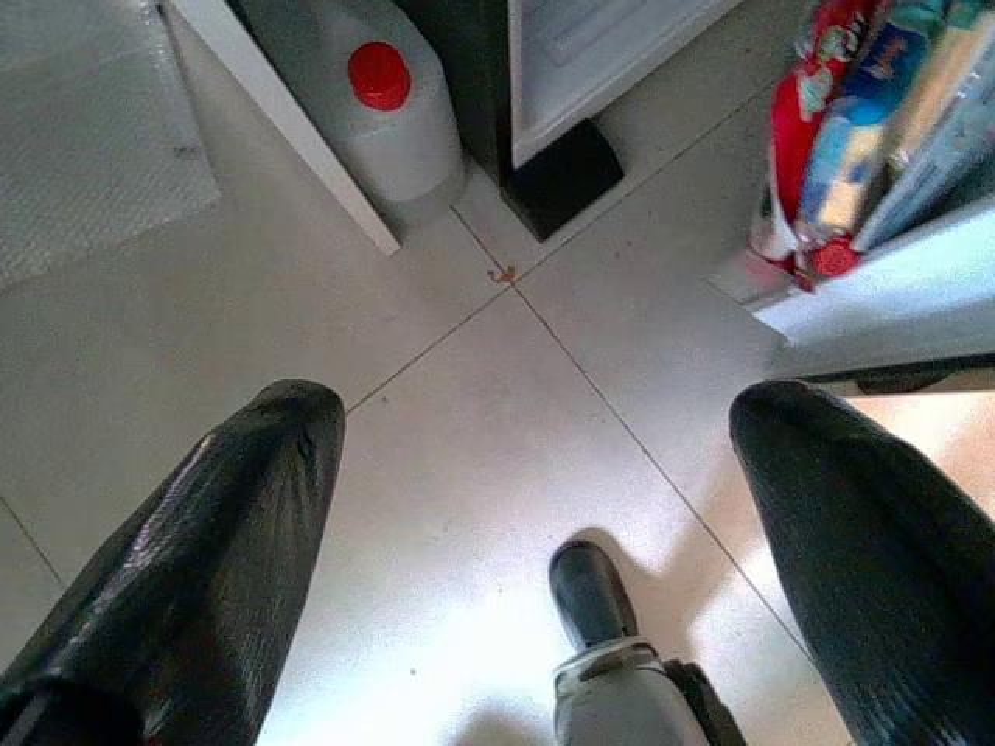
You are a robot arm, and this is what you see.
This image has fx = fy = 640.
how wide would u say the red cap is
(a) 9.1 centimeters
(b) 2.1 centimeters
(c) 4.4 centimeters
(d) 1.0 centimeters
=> (c)
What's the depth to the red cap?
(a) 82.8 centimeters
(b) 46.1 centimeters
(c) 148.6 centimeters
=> (b)
